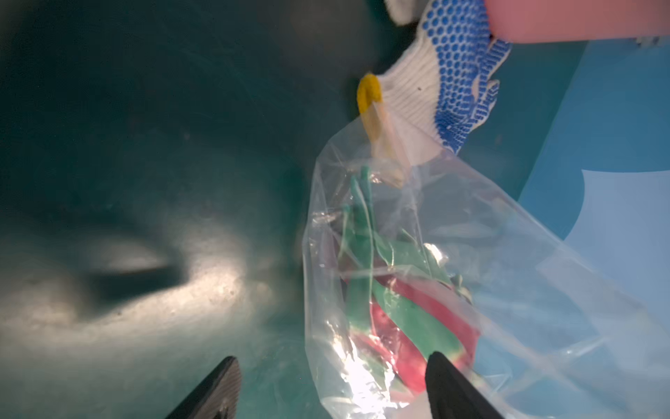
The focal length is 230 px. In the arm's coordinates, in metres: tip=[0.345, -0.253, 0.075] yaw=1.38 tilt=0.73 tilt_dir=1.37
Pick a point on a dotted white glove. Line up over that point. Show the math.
Dotted white glove: at (446, 83)
Where the gripper would land: (262, 277)
Error right in the picture ≈ 0.115 m
Error up in the picture ≈ 0.094 m
Picture right, in the arm's axes = (cos(yaw), sin(yaw)) = (cos(1.38), sin(1.38)) = (0.190, 0.982)
Picture up, in the arm's axes = (-sin(yaw), cos(yaw)) = (-0.982, 0.190)
Move = error right · picture right + error up · picture up = 0.115 · (0.190, 0.982) + 0.094 · (-0.982, 0.190) = (-0.070, 0.131) m
Goal = tip + move = (0.345, -0.253) + (-0.070, 0.131) = (0.275, -0.122) m
Length of the move = √((-0.070)² + 0.131²) = 0.149 m
Lined up before the move (within 0.02 m)? 0.149 ≥ 0.02, so no
